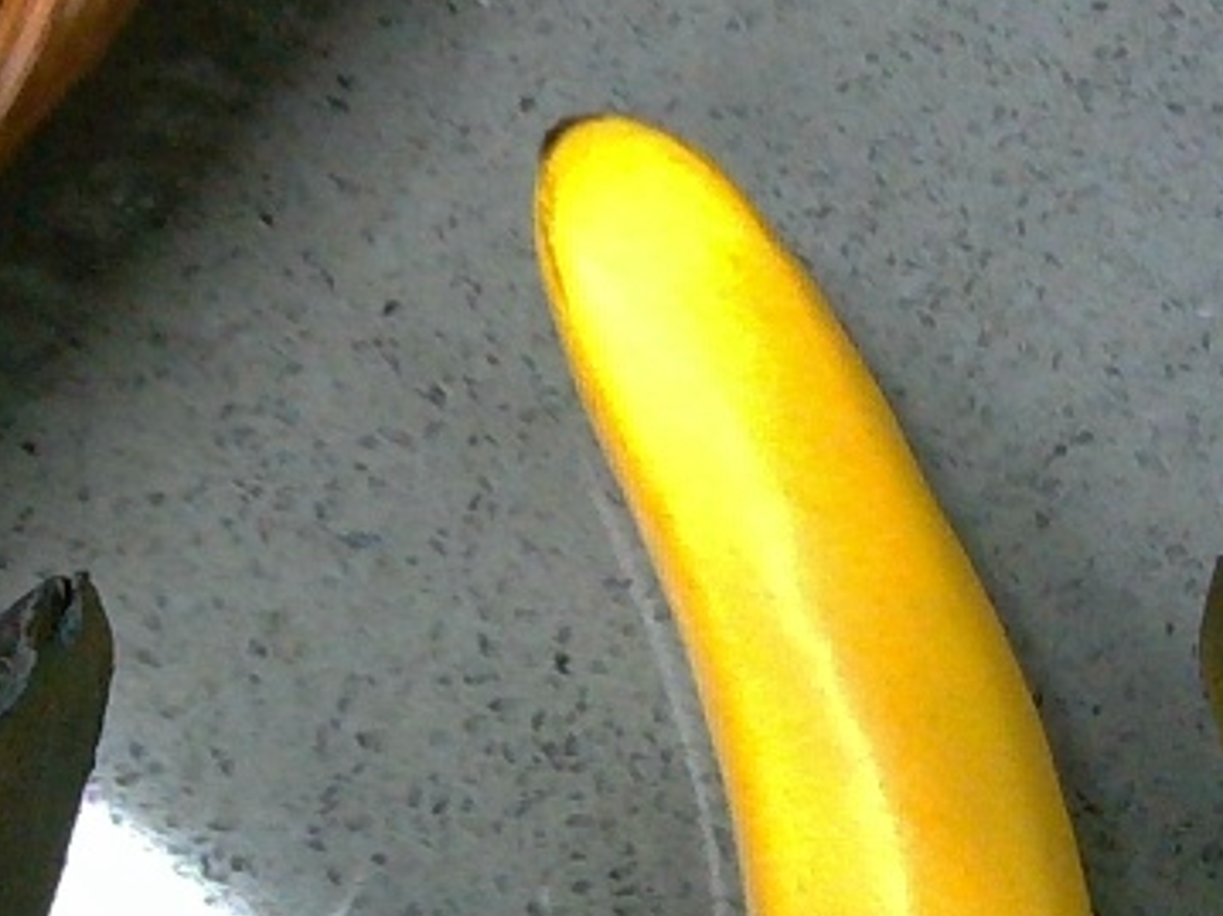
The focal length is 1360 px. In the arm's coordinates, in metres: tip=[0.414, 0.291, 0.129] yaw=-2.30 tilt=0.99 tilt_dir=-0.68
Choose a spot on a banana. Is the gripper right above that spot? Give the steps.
Banana: pixel (812, 594)
Going straight down, the gripper lands at: (608, 775)
Offset right in the picture ≈ 0.023 m
Offset up in the picture ≈ 0.014 m
Picture right, in the arm's axes = (cos(yaw), sin(yaw)) = (cos(-2.30), sin(-2.30)) = (-0.666, -0.746)
Picture up, in the arm's axes = (-sin(yaw), cos(yaw)) = (0.746, -0.666)
Move = offset right × picture right + offset up × picture up = 0.023 × (-0.666, -0.746) + 0.014 × (0.746, -0.666) = (-0.005, -0.026) m
Target = tip + move = (0.414, 0.291) + (-0.005, -0.026) = (0.409, 0.265) m
Length of the move = √((-0.005)² + (-0.026)²) = 0.026 m
Lined up (within 0.02 m)? 0.026 ≥ 0.02, so no
